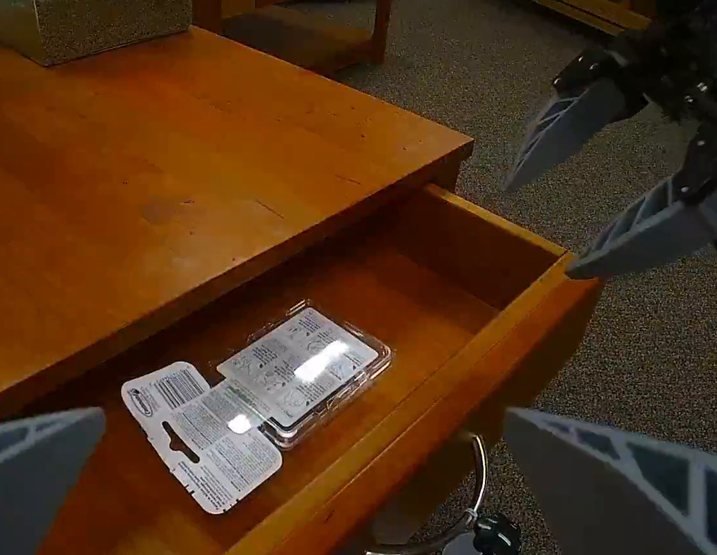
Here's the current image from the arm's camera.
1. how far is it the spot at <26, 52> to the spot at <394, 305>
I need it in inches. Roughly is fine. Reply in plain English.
Roughly 19 in.
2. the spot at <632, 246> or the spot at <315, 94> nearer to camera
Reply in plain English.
The spot at <632, 246> is nearer the lens.
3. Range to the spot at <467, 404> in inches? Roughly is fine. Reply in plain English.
Roughly 14 in from the viewpoint.
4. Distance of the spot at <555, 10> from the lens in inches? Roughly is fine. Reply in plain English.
Looks like 118 in.
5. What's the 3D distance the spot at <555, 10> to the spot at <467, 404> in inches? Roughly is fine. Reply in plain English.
Roughly 123 in in a straight line.
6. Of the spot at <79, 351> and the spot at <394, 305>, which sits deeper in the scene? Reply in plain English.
The spot at <394, 305> is more distant.
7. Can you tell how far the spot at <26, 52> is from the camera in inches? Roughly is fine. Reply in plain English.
Somewhere near 24 in.
